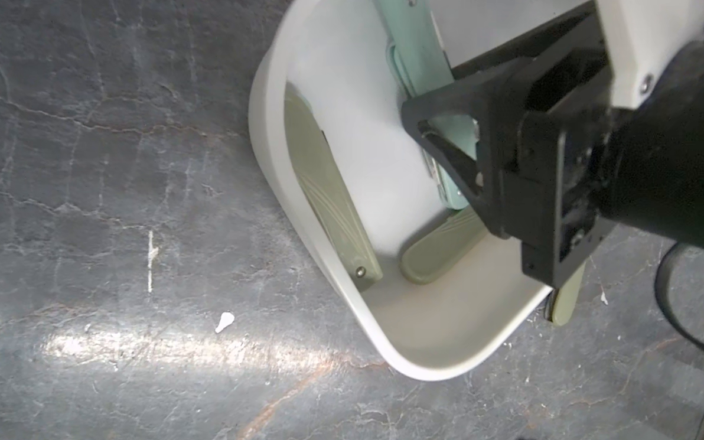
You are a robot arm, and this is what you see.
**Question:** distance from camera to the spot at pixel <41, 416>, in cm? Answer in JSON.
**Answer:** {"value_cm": 15.2}

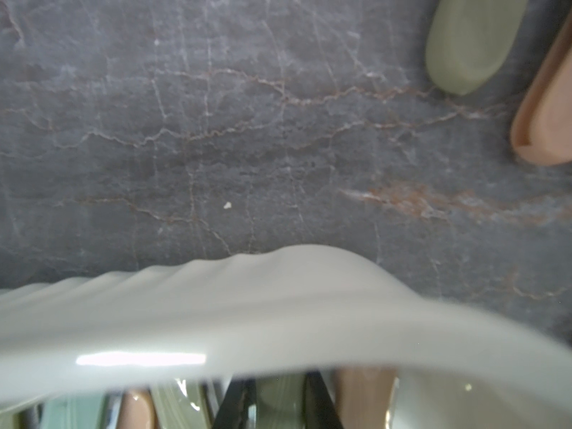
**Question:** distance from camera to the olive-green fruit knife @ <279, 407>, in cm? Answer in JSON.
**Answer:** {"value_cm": 8.3}

